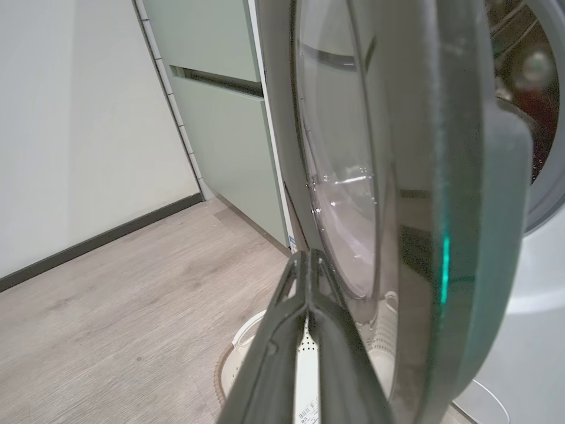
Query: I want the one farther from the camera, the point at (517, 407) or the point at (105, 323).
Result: The point at (105, 323).
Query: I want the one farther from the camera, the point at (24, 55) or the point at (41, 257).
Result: The point at (41, 257).
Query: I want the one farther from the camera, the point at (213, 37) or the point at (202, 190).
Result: The point at (202, 190).
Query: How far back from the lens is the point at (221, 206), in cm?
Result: 121.8 centimeters, roughly.
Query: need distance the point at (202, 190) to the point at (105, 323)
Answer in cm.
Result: ~62.5 centimeters
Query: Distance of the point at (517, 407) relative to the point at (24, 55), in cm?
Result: My estimate is 130.9 centimeters.
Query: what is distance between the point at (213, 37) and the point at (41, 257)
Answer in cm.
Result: The distance is about 100.0 centimeters.
